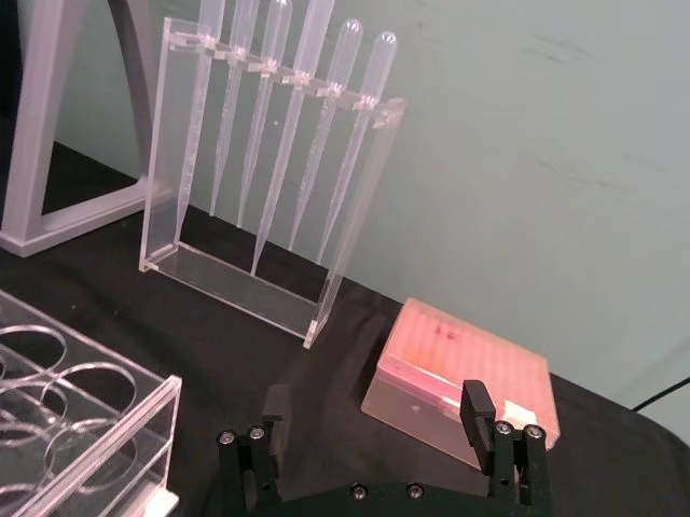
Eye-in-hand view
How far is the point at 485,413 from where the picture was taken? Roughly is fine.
Depth: 147mm.
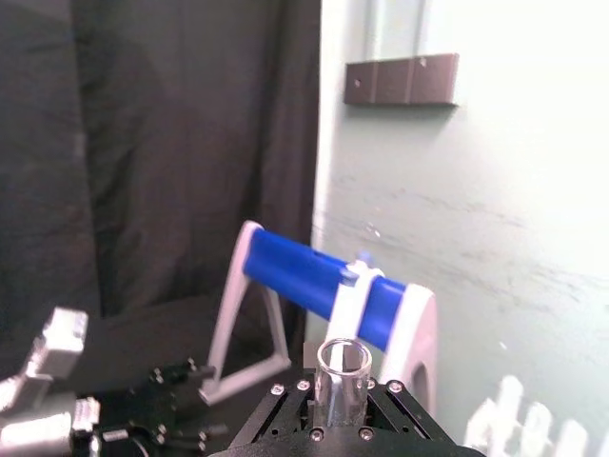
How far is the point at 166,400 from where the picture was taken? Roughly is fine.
Depth: 419mm.
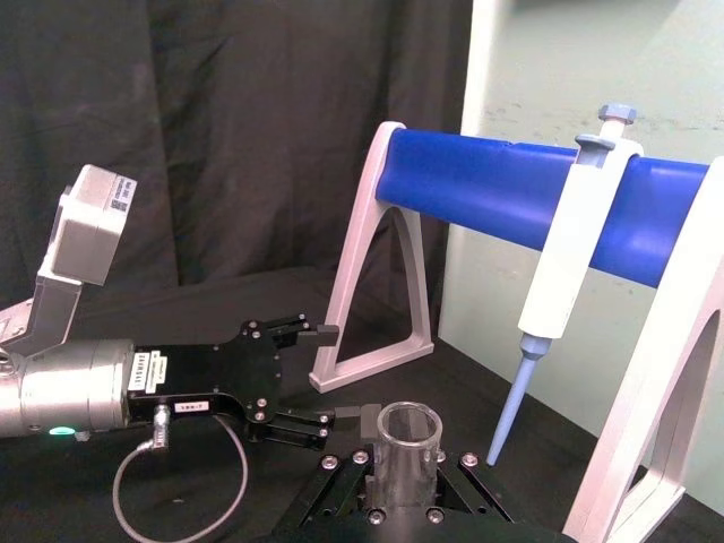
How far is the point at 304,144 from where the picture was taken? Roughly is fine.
Depth: 733mm.
